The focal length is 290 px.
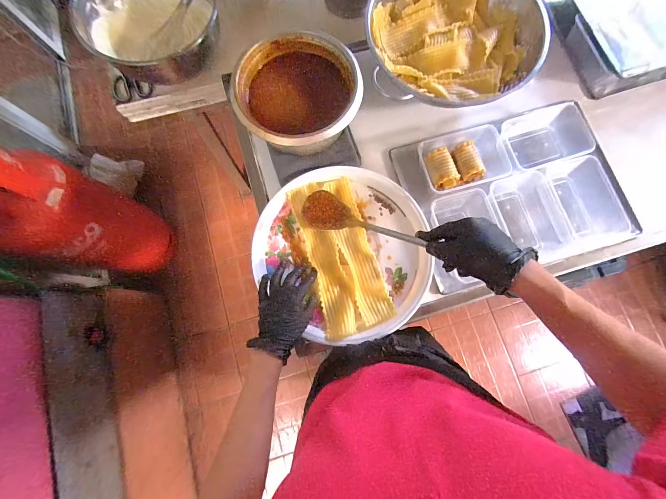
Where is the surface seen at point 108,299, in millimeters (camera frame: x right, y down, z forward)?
(-792, 177, 1038)

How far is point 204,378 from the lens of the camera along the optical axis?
4.330 feet

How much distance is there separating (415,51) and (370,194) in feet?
1.05

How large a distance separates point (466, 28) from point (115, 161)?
1.56 m

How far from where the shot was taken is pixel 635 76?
0.65 metres

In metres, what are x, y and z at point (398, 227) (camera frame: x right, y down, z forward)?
(0.136, -0.046, 0.612)

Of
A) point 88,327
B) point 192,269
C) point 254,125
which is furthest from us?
point 192,269

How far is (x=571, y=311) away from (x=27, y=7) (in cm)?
247.7

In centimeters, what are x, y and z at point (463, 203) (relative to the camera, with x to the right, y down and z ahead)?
(27.6, -9.7, 62.4)

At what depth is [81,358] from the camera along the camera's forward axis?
88.2 centimetres

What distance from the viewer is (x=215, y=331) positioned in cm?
137.7

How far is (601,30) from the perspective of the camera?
0.64m

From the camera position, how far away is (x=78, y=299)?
3.059 ft

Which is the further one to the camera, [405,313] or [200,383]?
[200,383]

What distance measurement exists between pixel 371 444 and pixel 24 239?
3.405 feet

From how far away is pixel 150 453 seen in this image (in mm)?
1016

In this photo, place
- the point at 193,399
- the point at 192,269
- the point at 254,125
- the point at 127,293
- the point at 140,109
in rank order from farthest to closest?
1. the point at 192,269
2. the point at 193,399
3. the point at 127,293
4. the point at 140,109
5. the point at 254,125

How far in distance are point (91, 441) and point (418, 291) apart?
3.333ft

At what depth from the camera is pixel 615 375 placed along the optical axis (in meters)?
0.31

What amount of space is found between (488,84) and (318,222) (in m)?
0.45

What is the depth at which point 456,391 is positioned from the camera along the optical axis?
0.29 metres

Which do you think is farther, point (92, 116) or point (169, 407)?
point (92, 116)

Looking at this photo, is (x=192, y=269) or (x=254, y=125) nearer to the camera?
(x=254, y=125)
